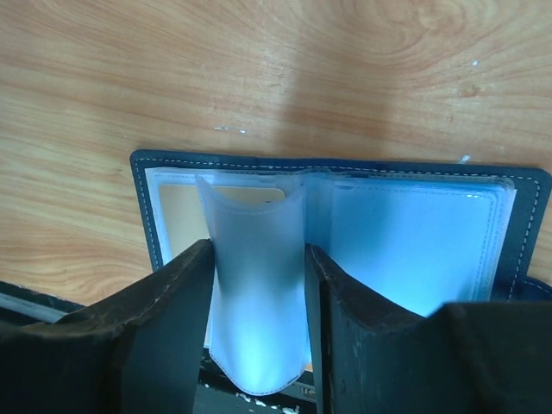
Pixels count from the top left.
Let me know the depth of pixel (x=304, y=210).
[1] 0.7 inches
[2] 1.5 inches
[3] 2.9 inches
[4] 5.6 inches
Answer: [4]
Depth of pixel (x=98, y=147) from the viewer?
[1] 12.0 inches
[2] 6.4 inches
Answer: [2]
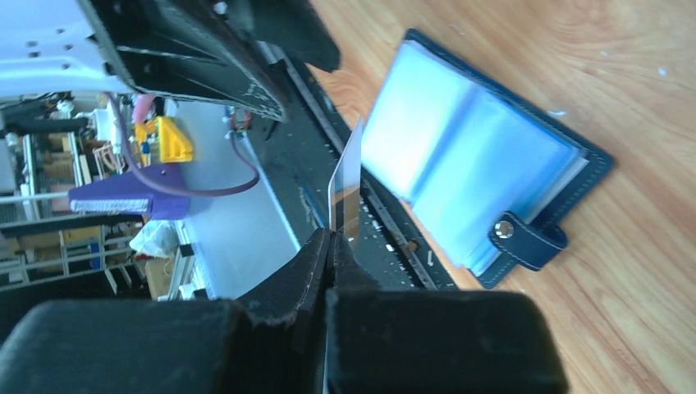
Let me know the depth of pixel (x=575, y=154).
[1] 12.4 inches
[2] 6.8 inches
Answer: [2]
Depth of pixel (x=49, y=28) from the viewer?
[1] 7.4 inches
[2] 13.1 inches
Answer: [2]
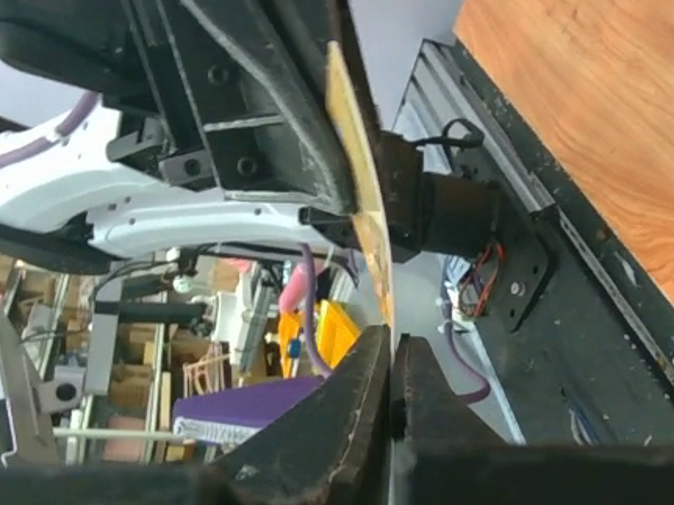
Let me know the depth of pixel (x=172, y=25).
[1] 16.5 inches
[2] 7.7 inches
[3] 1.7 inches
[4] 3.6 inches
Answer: [2]
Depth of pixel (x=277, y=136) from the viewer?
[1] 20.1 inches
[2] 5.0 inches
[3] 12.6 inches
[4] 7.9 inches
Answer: [4]
